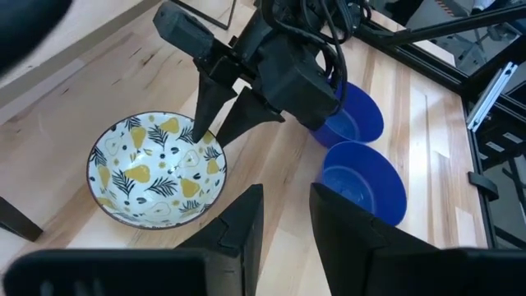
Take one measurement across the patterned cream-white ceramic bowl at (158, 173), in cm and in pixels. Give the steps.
Physical size ≈ 12.1 cm
Edges: (87, 170), (225, 170)
Apparent size = 225 - 87 = 138 px
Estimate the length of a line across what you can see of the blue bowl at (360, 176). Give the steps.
Physical size ≈ 11.8 cm
Edges: (327, 154), (406, 202)
Apparent size = √((406 - 327)² + (202 - 154)²) = 92 px
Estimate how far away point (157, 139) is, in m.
0.287
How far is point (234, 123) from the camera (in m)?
0.273
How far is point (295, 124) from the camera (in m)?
0.409
